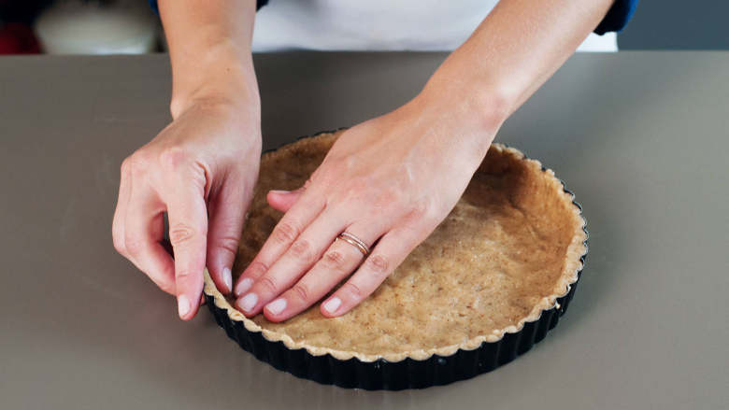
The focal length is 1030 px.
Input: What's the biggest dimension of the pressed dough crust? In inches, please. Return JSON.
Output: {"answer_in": 9.8}
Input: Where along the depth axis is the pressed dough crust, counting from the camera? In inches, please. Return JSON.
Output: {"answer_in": 26.4}
